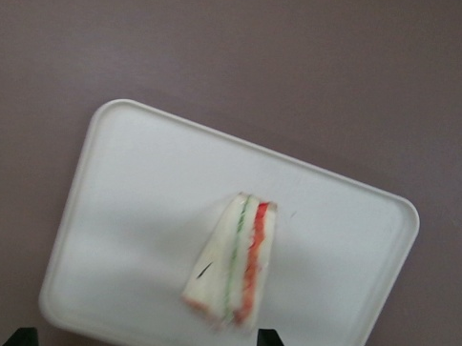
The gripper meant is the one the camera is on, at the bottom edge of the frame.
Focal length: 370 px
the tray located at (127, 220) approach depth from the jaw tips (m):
0.253
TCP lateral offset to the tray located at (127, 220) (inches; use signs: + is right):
-1.7
